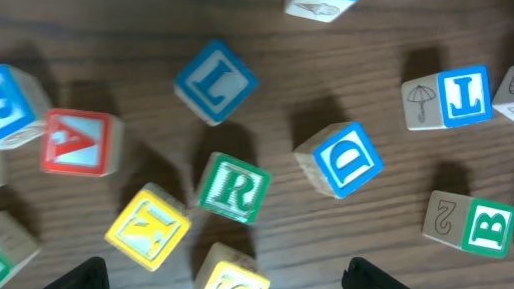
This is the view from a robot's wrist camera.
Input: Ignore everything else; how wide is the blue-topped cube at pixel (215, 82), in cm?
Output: Somewhere near 3.3 centimetres.
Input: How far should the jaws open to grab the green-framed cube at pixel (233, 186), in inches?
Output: Best guess: 1.2 inches.
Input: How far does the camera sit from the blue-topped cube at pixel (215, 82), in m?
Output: The depth is 0.157 metres.
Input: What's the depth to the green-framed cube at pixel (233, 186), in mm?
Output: Roughly 161 millimetres.
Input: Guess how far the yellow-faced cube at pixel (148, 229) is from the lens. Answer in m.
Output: Estimated at 0.157 metres.
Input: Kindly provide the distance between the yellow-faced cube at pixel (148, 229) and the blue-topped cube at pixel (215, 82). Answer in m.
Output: ~0.078 metres
